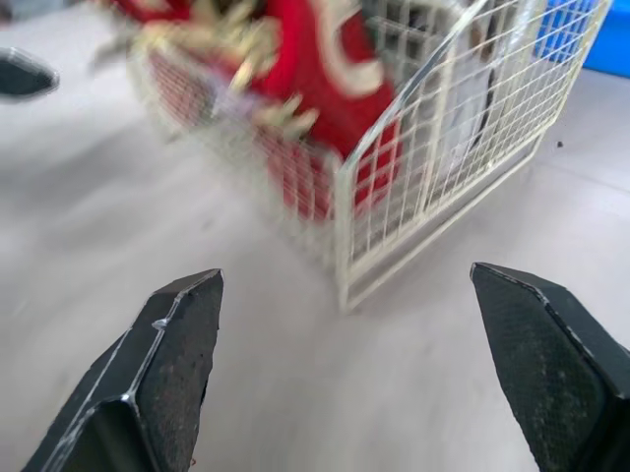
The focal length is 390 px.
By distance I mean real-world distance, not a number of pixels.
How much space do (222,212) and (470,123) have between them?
16.2 centimetres

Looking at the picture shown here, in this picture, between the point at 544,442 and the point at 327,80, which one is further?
the point at 327,80

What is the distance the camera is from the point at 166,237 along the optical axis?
0.252m

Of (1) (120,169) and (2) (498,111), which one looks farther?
(1) (120,169)

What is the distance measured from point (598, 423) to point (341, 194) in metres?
0.105

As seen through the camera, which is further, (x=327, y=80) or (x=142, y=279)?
(x=142, y=279)

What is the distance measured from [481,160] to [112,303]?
9.44 inches

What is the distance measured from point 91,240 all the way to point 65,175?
0.281ft

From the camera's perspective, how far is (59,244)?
255mm

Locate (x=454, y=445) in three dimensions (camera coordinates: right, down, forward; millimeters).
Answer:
(58, 87, 159)

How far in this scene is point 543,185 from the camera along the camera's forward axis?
0.844 ft

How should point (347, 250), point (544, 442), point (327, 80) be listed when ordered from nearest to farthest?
point (544, 442)
point (327, 80)
point (347, 250)

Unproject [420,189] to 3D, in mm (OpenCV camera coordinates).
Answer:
(57, -26, 207)

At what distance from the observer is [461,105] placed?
7.12 inches

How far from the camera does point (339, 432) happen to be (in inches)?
6.59

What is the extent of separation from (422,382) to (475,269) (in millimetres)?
98

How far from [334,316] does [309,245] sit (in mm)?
51

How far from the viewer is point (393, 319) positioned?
0.653 ft

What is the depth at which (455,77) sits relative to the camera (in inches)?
6.34

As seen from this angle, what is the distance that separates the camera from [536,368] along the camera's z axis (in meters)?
0.074

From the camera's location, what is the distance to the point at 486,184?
0.260 m

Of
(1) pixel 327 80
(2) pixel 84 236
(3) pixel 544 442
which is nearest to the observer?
(3) pixel 544 442

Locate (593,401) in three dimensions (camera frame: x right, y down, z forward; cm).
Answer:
(4.3, 2.6, 5.9)
